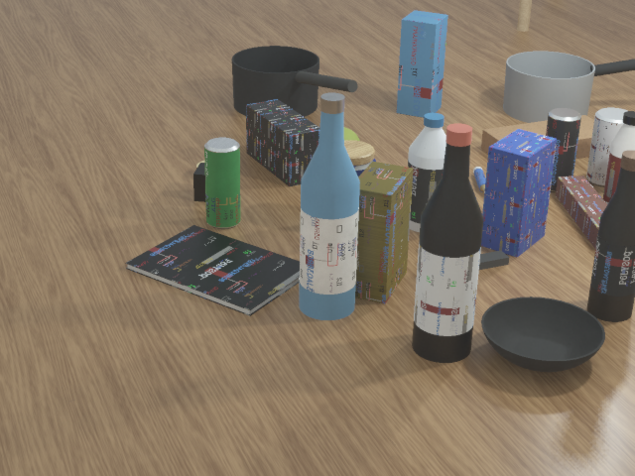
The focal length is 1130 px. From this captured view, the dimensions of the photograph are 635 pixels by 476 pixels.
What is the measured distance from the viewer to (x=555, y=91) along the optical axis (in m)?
2.129

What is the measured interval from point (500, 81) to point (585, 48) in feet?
1.116

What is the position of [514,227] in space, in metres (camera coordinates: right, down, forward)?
(0.289, -0.015, 1.662)

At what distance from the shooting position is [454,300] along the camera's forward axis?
54.38 inches

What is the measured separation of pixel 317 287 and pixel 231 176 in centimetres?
29.6

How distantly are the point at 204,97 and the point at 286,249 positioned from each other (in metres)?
0.671

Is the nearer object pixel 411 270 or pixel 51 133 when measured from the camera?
pixel 411 270

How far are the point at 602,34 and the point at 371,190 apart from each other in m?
1.434

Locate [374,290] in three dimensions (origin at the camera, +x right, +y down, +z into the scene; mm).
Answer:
(78, 71, 1546)

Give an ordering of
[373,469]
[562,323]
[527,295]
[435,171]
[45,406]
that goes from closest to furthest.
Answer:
[373,469]
[45,406]
[562,323]
[527,295]
[435,171]

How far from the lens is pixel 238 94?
85.54 inches

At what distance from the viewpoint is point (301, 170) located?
1.884 meters

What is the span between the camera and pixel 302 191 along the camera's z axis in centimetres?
145.1

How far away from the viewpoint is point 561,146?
6.054ft

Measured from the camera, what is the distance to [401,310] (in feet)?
5.033

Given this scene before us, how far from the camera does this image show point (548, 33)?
270.8 centimetres

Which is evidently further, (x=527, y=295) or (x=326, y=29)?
(x=326, y=29)
